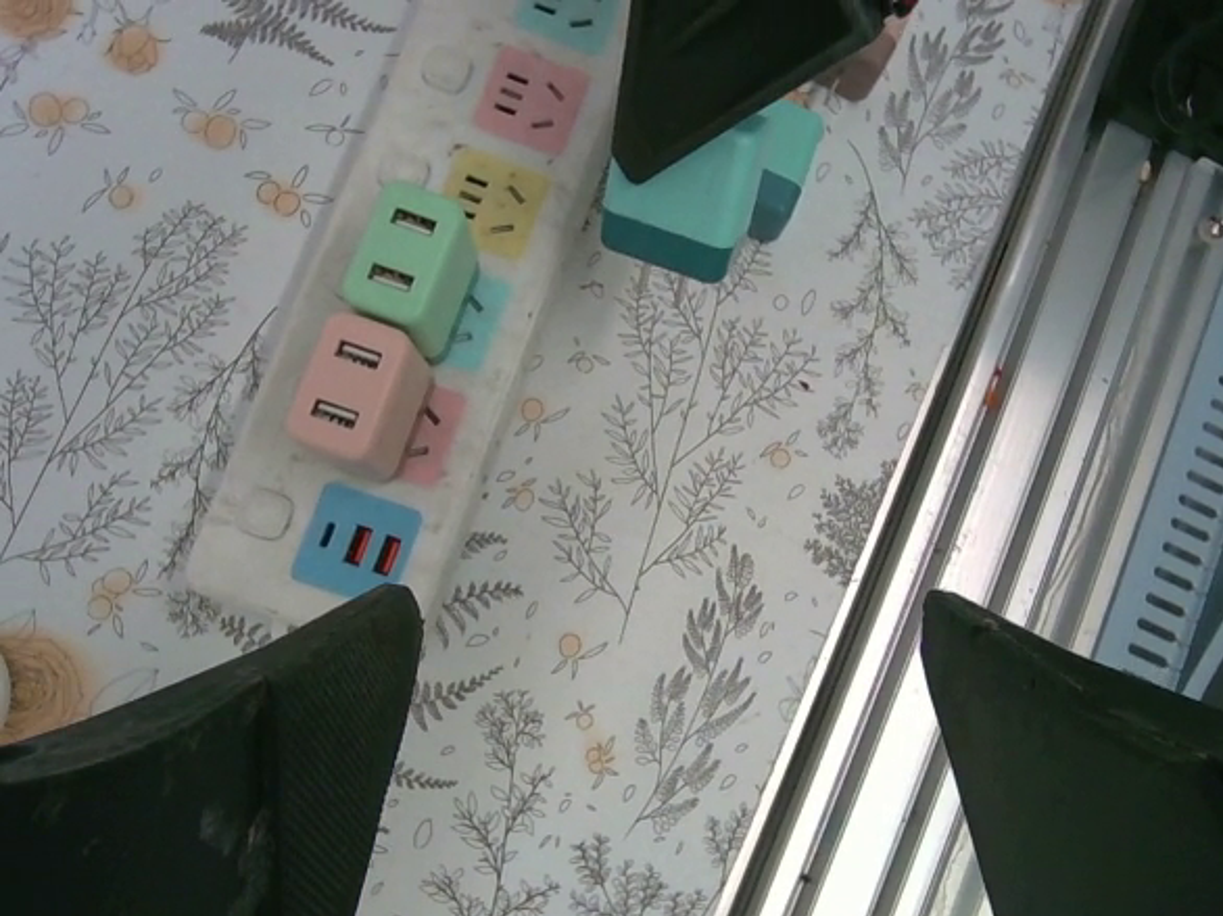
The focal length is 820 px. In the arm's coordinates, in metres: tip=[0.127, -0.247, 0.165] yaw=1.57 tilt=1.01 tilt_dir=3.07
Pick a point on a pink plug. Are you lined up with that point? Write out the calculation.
Pink plug: at (364, 387)
Going straight down, the gripper lands at: (622, 610)
Gap right in the image ≈ -0.077 m
Gap up in the image ≈ 0.060 m
Image right, in the arm's axes = (cos(yaw), sin(yaw)) = (cos(1.57), sin(1.57)) = (0.001, 1.000)
Image up, in the arm's axes = (-sin(yaw), cos(yaw)) = (-1.000, 0.001)
Move = gap right × image right + gap up × image up = -0.077 × (0.001, 1.000) + 0.060 × (-1.000, 0.001) = (-0.060, -0.077) m
New position = tip + move = (0.127, -0.247) + (-0.060, -0.077) = (0.067, -0.324) m
Length of the move = √((-0.060)² + (-0.077)²) = 0.098 m
Lined up (within 0.02 m)? 0.098 ≥ 0.02, so no
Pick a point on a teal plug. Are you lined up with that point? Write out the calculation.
Teal plug: at (410, 276)
Going straight down, the gripper lands at: (622, 610)
Gap right in the image ≈ -0.066 m
Gap up in the image ≈ 0.094 m
Image right, in the arm's axes = (cos(yaw), sin(yaw)) = (cos(1.57), sin(1.57)) = (0.001, 1.000)
Image up, in the arm's axes = (-sin(yaw), cos(yaw)) = (-1.000, 0.001)
Move = gap right × image right + gap up × image up = -0.066 × (0.001, 1.000) + 0.094 × (-1.000, 0.001) = (-0.094, -0.066) m
New position = tip + move = (0.127, -0.247) + (-0.094, -0.066) = (0.033, -0.313) m
Length of the move = √((-0.094)² + (-0.066)²) = 0.115 m
Lined up (within 0.02 m)? 0.115 ≥ 0.02, so no
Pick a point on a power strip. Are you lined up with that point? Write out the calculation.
Power strip: at (447, 134)
Going straight down, the gripper lands at: (622, 610)
Gap right in the image ≈ -0.065 m
Gap up in the image ≈ 0.164 m
Image right, in the arm's axes = (cos(yaw), sin(yaw)) = (cos(1.57), sin(1.57)) = (0.001, 1.000)
Image up, in the arm's axes = (-sin(yaw), cos(yaw)) = (-1.000, 0.001)
Move = gap right × image right + gap up × image up = -0.065 × (0.001, 1.000) + 0.164 × (-1.000, 0.001) = (-0.164, -0.065) m
New position = tip + move = (0.127, -0.247) + (-0.164, -0.065) = (-0.037, -0.312) m
Length of the move = √((-0.164)² + (-0.065)²) = 0.176 m
Lined up (within 0.02 m)? 0.176 ≥ 0.02, so no
